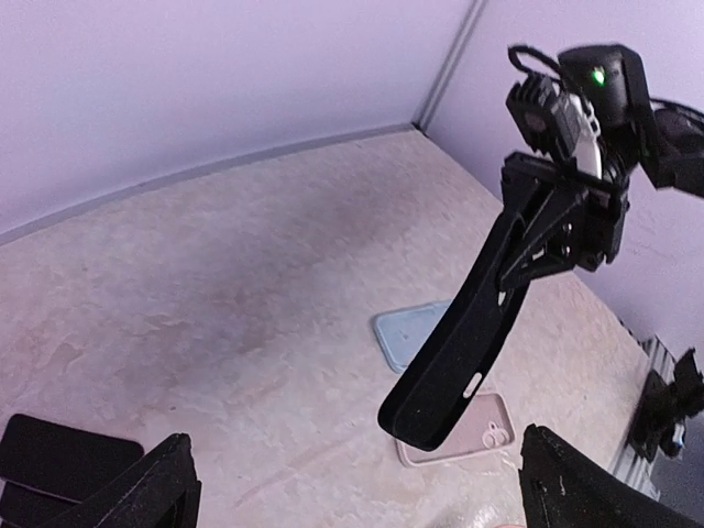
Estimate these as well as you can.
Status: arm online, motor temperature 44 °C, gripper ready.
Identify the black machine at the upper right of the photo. A robot arm with a gripper
Sighting down the gripper, is the spot located at [462, 342] within 40 millimeters of that line? No
Would the hand remain short of the spot located at [462, 342] following a 80 millimeters forward move along its axis? Yes
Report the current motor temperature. The motor temperature is 44 °C.
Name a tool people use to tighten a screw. A screwdriver
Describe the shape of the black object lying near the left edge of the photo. It is a flat rectangle with rounded corners.
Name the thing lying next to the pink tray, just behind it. A light blue tray
